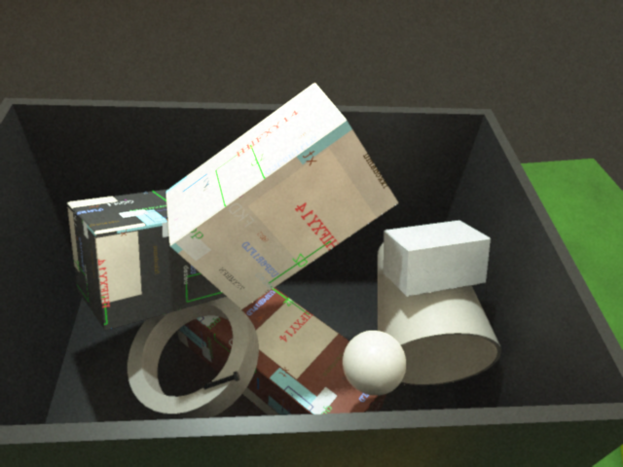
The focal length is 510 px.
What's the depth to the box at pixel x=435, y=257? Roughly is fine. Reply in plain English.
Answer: It's roughly 14 in from the lens.
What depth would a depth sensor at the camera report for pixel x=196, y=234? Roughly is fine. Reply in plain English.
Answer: The camera is 12 in from pixel x=196, y=234.
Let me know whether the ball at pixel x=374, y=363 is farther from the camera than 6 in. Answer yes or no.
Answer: Yes.
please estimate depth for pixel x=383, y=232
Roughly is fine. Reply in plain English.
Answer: That's 20 in.
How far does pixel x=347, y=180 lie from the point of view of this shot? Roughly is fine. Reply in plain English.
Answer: Estimated at 12 in.
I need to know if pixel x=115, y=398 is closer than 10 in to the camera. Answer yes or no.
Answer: No.
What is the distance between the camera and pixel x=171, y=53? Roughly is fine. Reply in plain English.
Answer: Its depth is about 106 in.
